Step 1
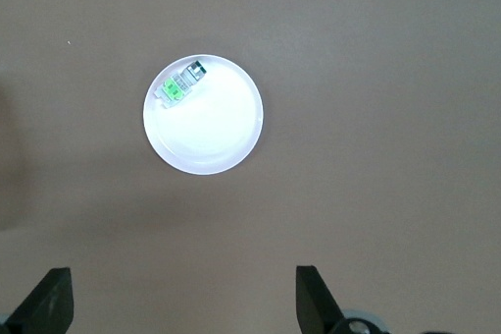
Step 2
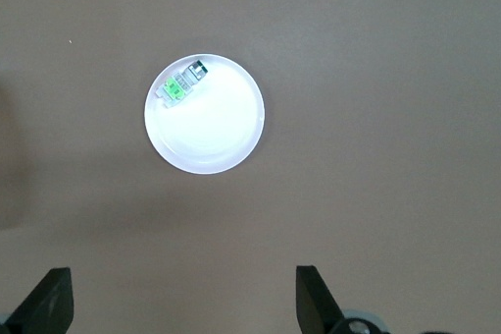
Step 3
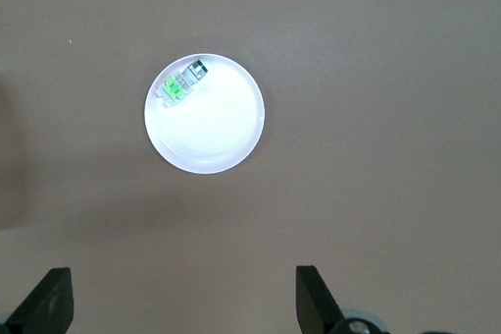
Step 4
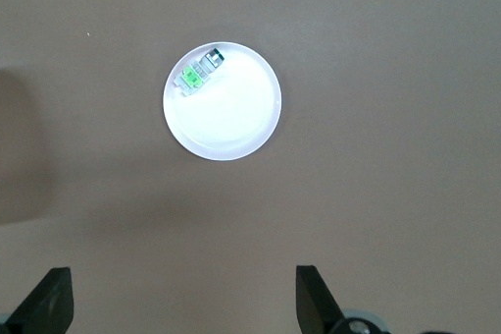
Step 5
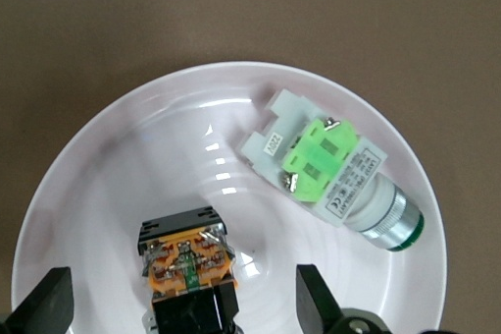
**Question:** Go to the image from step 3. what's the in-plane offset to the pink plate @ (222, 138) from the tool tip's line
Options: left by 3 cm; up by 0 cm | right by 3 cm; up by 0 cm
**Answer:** right by 3 cm; up by 0 cm

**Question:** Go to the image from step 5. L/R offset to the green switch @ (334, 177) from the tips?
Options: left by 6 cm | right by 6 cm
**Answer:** right by 6 cm

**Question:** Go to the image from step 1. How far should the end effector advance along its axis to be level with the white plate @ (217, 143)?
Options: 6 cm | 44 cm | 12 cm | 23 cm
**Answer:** 44 cm

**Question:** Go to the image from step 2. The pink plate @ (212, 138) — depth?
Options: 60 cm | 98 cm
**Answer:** 60 cm

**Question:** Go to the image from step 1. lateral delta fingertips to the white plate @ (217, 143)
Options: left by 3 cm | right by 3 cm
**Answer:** right by 3 cm

